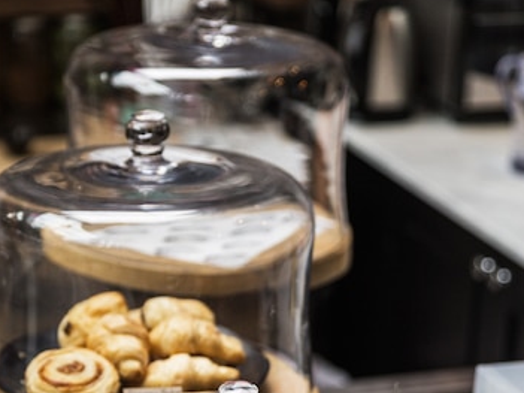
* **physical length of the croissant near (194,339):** 0.08 m
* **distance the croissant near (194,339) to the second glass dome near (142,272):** 0.13 m
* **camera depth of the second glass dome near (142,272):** 1.94 m
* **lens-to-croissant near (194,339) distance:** 1.84 m
